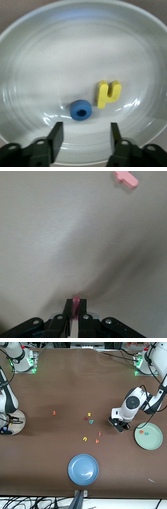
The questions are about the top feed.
Query: In the wrist cam, what up/down offset separates the end effector's pointing axis from the beige plate at (x=157, y=53)?
[1] 3.3 in up
[2] 3.3 in down
Result: 1
Query: how much do we shift the wrist sideways to center the fingers on the beige plate at (x=157, y=53)
[1] 2.8 in to the left
[2] 2.8 in to the right
Result: 2
